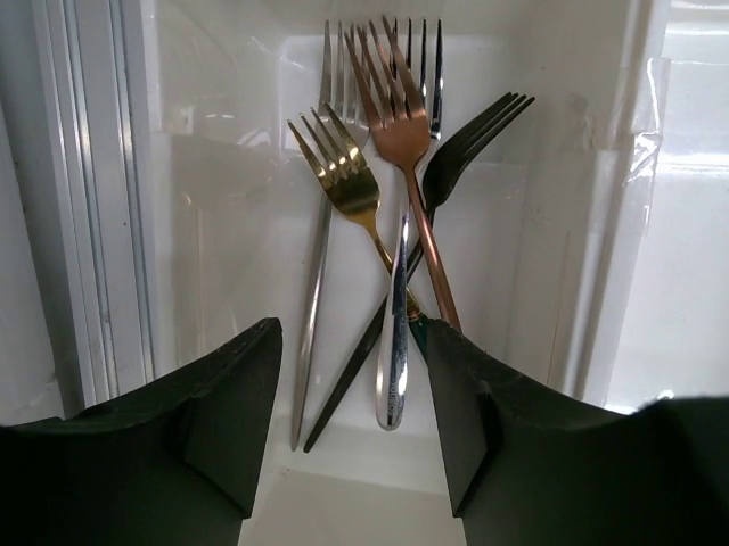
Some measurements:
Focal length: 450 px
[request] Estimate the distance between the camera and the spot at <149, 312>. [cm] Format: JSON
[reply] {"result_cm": 28.2}
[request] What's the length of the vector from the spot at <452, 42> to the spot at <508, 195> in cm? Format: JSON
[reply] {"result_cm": 7.2}
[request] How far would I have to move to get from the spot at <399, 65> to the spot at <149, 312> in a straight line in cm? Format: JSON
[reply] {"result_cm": 21.0}
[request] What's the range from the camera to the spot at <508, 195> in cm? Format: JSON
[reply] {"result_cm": 20.7}
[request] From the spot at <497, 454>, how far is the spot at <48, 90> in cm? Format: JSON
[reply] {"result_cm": 32.1}
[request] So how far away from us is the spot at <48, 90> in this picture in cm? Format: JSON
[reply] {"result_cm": 26.4}
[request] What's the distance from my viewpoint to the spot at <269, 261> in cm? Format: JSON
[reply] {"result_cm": 22.6}
